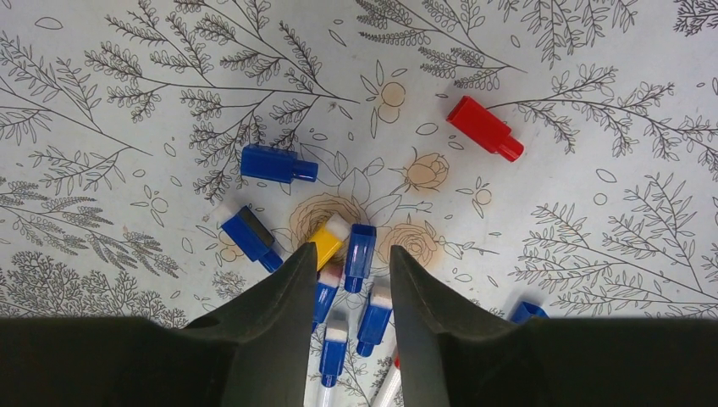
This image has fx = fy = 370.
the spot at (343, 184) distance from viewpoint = 6.8 in.
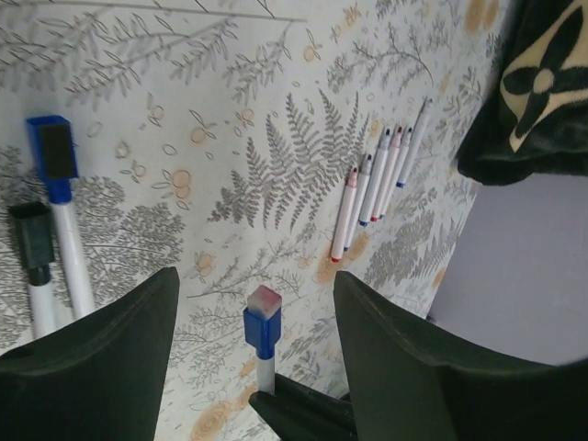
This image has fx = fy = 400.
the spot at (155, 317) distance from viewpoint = 4.4 in.
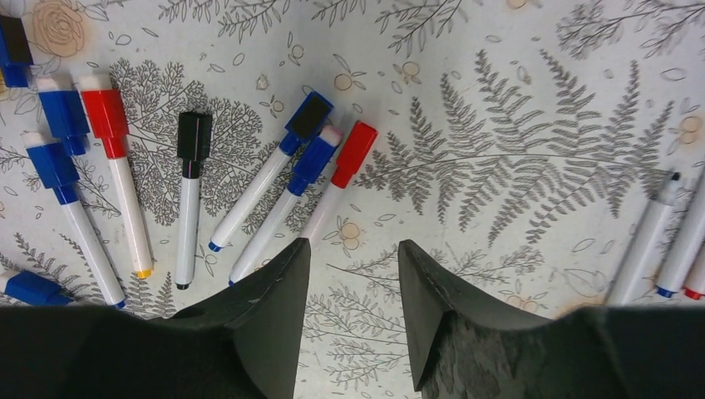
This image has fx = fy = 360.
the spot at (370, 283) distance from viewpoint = 8.4 in.
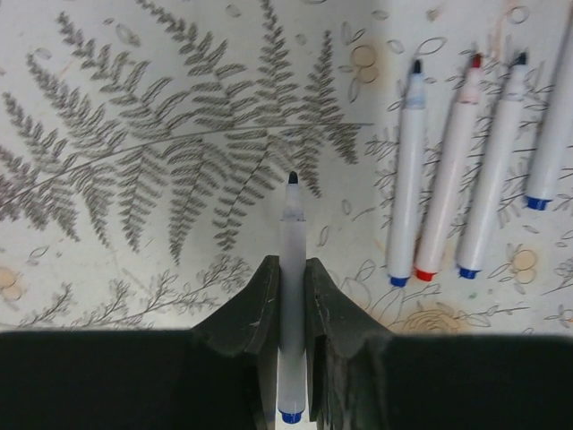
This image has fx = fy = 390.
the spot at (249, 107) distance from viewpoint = 5.8 in.
